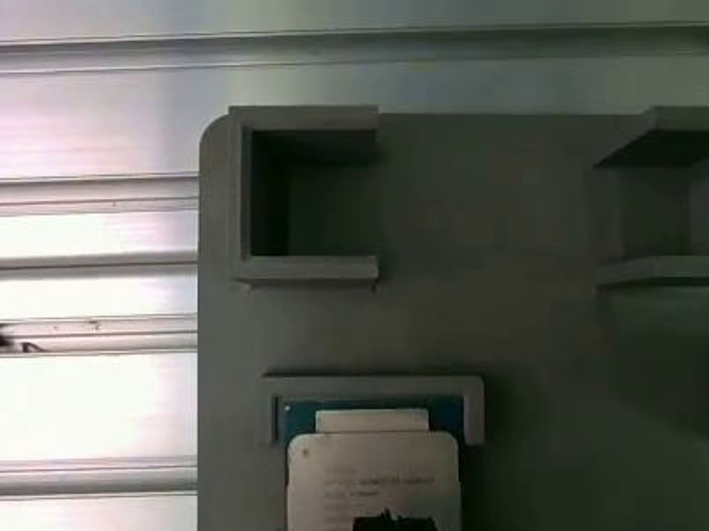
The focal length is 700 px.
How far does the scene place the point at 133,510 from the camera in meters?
0.192

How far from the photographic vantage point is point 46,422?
19.4 centimetres

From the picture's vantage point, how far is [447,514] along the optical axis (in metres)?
0.173

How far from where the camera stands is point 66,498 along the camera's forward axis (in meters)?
0.192

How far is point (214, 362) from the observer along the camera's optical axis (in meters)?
0.189

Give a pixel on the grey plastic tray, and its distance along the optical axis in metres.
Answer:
(567, 466), 0.188 metres

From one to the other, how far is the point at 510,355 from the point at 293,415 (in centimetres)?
6.1

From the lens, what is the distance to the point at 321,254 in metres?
0.191

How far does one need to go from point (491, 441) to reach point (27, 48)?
0.172m

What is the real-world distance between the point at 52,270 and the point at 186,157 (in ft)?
0.163

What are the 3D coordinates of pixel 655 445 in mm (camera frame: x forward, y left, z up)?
(189, -82, -49)

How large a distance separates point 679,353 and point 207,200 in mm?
136

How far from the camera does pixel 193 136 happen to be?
0.648ft

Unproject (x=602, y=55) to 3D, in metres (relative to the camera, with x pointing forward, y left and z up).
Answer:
(0.200, -0.071, 0.060)

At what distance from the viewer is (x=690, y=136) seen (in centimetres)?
16.0
